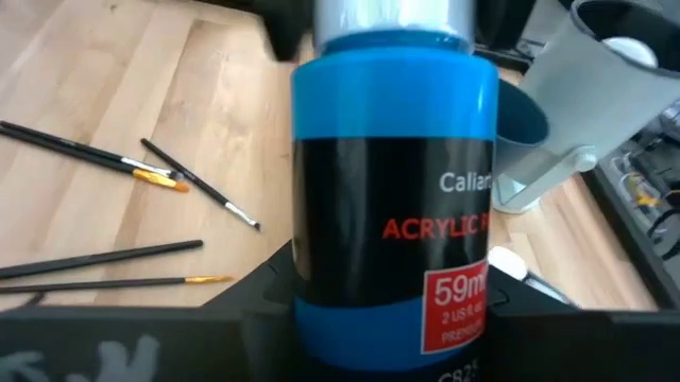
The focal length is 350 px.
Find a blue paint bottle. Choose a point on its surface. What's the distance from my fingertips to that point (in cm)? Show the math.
Where the fingertips would meet: pixel (370, 251), depth ≈ 10.9 cm
Blue paint bottle: pixel (393, 180), depth ≈ 5.5 cm
Ahead = object depth - fingertip depth = 5.5 - 10.9 = -5.4 cm
Right of the fingertips ≈ -0.2 cm
Down from the fingertips ≈ -2.0 cm
Straight-line distance = √(ahead² + right² + down²) = √((-5.4)² + (-0.2)² + (-2.0)²) = 5.8 cm
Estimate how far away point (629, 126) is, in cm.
27.1
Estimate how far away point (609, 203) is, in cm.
42.3
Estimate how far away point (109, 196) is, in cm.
27.9
